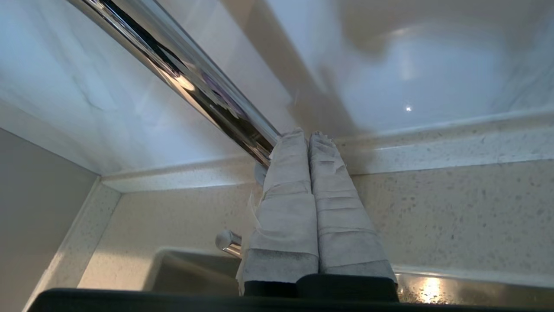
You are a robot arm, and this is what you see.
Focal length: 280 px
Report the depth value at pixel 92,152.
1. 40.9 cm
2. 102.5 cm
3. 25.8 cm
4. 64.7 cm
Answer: 1. 40.9 cm
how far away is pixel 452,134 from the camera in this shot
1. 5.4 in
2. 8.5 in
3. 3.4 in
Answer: 2. 8.5 in
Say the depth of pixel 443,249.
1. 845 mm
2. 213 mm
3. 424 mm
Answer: 2. 213 mm
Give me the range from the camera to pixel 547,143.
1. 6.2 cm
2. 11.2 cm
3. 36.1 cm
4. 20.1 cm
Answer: 4. 20.1 cm
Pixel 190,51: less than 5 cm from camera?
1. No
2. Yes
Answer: 1. No
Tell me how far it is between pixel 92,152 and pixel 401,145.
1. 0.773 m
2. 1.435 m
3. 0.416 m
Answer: 3. 0.416 m
